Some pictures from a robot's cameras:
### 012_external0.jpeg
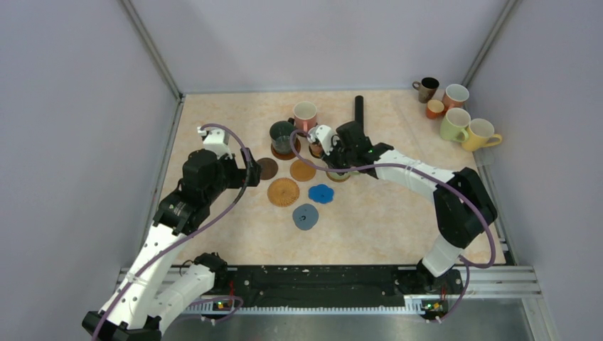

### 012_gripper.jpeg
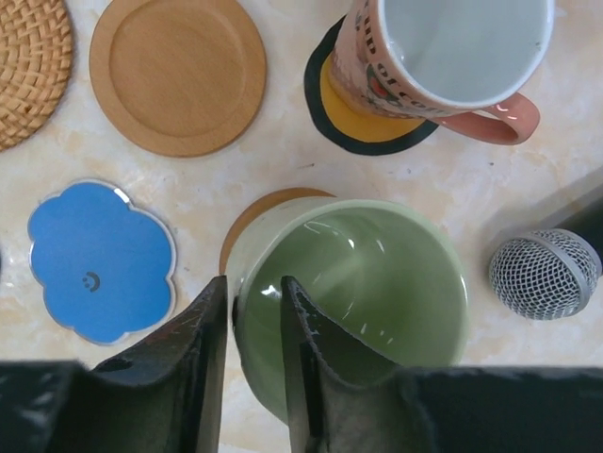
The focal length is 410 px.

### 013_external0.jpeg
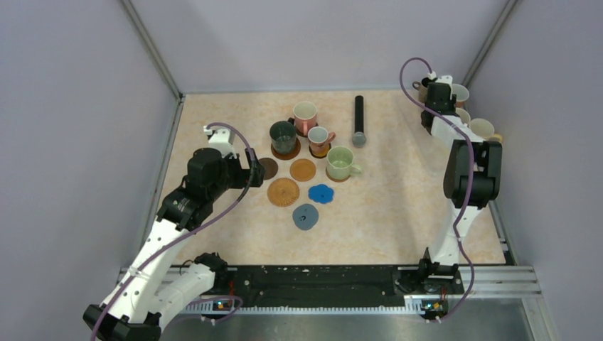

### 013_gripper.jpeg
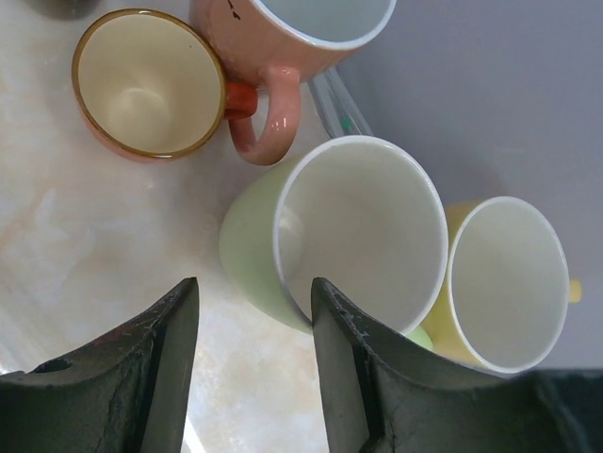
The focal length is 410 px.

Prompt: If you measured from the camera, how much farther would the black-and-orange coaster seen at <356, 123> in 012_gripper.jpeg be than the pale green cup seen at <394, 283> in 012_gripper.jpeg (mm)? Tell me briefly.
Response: By about 49 mm.

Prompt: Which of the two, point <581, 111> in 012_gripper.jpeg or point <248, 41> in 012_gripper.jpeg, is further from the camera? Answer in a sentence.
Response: My answer is point <581, 111> in 012_gripper.jpeg.

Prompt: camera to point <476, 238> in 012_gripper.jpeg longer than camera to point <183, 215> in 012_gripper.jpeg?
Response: yes

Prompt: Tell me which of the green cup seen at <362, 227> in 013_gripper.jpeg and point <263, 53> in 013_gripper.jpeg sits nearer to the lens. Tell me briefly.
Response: Point <263, 53> in 013_gripper.jpeg, it seems.

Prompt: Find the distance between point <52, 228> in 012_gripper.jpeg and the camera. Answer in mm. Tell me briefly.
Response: 201 mm or so.

